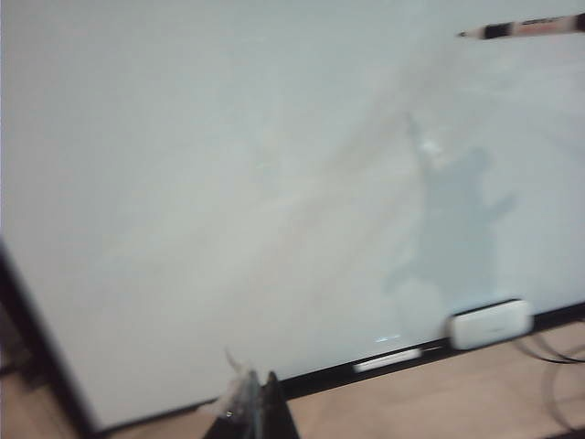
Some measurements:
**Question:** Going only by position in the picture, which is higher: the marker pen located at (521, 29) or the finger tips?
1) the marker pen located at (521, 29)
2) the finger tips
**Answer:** 1

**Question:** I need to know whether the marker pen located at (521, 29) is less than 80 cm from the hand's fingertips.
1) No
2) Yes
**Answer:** 2

